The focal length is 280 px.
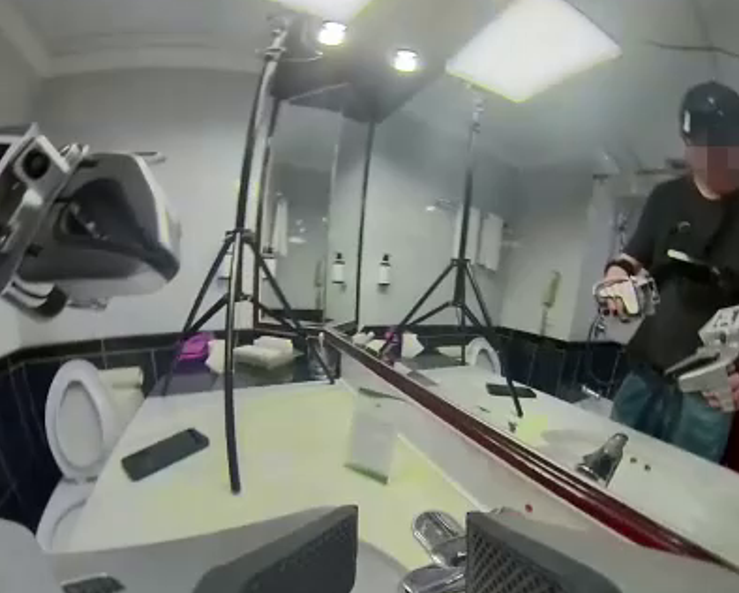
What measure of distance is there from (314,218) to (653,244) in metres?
1.432

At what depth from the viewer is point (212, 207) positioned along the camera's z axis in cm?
126.2

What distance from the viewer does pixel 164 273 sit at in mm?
141

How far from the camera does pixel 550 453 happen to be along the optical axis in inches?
18.23

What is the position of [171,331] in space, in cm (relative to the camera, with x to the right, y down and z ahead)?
(-91.0, 11.6, 119.8)

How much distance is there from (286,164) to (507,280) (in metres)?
1.539

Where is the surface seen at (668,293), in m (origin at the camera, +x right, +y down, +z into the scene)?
(0.826, -0.065, 0.547)

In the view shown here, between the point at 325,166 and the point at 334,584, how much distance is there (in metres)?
1.585

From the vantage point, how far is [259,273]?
1298mm

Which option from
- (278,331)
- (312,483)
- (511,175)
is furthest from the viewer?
(511,175)

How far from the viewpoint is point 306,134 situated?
1.407 m

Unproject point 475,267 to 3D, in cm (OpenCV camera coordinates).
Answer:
(67.2, -20.6, 176.6)

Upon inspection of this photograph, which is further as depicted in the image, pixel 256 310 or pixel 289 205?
pixel 289 205

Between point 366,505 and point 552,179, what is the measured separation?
2.076 meters

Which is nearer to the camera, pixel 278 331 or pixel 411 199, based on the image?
pixel 278 331

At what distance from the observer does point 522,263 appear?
5.823 feet

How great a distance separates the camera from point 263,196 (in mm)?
1293

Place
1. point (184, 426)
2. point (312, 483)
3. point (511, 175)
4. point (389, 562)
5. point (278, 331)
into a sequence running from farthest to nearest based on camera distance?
1. point (511, 175)
2. point (278, 331)
3. point (184, 426)
4. point (312, 483)
5. point (389, 562)

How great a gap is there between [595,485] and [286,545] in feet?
1.044

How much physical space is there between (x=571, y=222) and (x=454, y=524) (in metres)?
1.837

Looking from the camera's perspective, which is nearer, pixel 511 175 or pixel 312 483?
pixel 312 483

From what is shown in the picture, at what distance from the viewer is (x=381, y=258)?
60.33 inches

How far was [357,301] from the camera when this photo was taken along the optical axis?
4.976 feet
